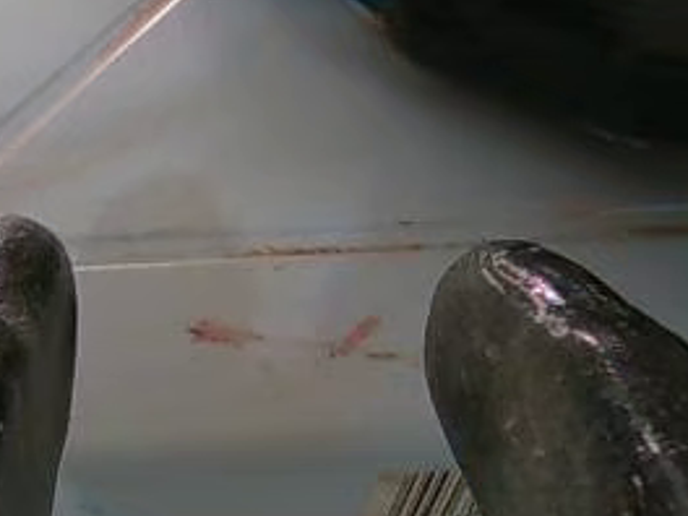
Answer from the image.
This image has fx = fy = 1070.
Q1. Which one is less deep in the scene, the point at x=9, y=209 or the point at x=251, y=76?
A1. the point at x=9, y=209

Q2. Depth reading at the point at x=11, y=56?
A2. roughly 160 mm

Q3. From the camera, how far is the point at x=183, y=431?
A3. roughly 127 mm

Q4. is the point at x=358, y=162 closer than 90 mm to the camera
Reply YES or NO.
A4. NO

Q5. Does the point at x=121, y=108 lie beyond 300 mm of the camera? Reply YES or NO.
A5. NO

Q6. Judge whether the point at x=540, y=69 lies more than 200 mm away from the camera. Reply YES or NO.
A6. NO

